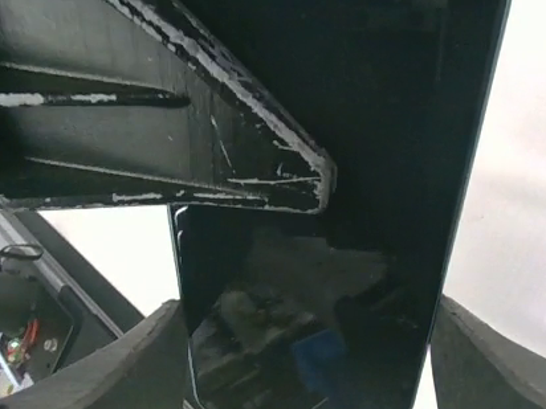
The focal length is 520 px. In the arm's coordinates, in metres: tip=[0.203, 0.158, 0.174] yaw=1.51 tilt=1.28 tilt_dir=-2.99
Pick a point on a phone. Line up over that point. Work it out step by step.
Phone: pixel (370, 25)
Going straight down, the gripper lands at: (312, 308)
Gap right in the picture ≈ 0.049 m
Gap up in the picture ≈ 0.040 m
Picture right, in the arm's axes = (cos(yaw), sin(yaw)) = (cos(1.51), sin(1.51)) = (0.061, 0.998)
Picture up, in the arm's axes = (-sin(yaw), cos(yaw)) = (-0.998, 0.061)
Move = gap right · picture right + gap up · picture up = 0.049 · (0.061, 0.998) + 0.040 · (-0.998, 0.061) = (-0.037, 0.051) m
Goal = tip + move = (0.203, 0.158) + (-0.037, 0.051) = (0.166, 0.209) m
Length of the move = √((-0.037)² + 0.051²) = 0.063 m
Already lined up (within 0.02 m)? 0.063 ≥ 0.02, so no
